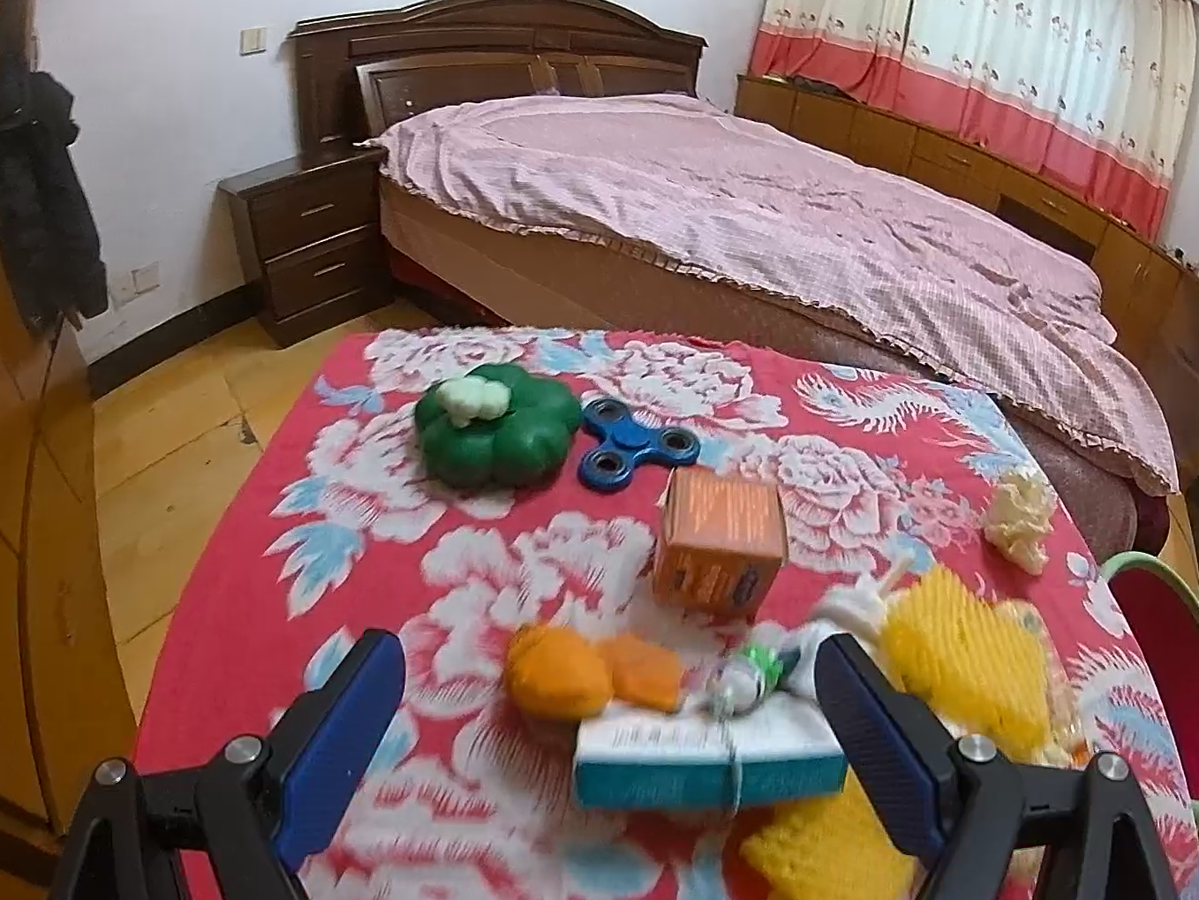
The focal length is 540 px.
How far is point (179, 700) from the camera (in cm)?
17.0
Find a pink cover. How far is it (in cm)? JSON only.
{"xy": [938, 290], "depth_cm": 68.2}
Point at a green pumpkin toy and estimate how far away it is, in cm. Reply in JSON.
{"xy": [502, 425], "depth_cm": 27.5}
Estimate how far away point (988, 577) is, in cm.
25.9
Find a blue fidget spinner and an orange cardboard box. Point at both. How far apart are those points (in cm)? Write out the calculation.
Blue fidget spinner: pixel (625, 445), depth ≈ 29.9 cm
Orange cardboard box: pixel (723, 548), depth ≈ 20.7 cm
Offset across the image ≈ 5.9 cm
Depth offset = 29.9 − 20.7 = 9.2 cm
Total distance = √(offset across the image² + depth offset²) = √(5.9² + 9.2²) = 10.9 cm
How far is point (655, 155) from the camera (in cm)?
130.8
